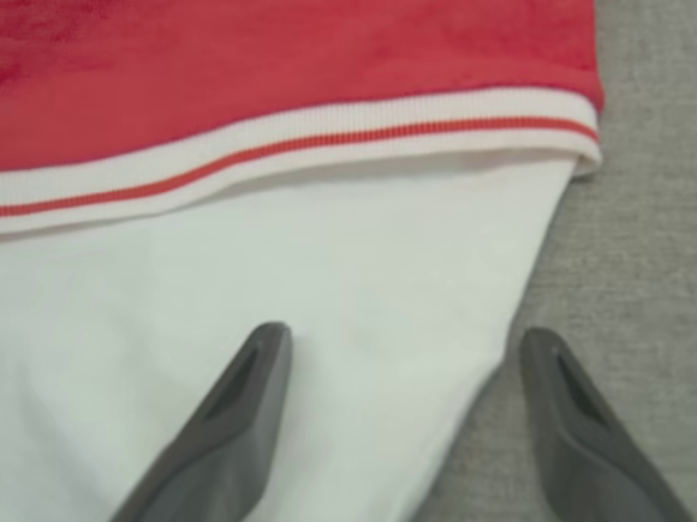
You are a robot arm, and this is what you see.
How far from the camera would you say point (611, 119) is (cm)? approximately 12.1 cm
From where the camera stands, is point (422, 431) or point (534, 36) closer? point (422, 431)
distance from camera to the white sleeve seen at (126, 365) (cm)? approximately 10.8 cm
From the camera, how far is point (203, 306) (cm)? approximately 11.5 cm
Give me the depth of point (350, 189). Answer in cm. approximately 12.4 cm
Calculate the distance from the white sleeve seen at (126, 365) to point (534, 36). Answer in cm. approximately 11.0 cm
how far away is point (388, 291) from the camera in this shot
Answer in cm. approximately 10.9 cm
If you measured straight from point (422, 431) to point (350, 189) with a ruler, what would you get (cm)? approximately 5.4 cm
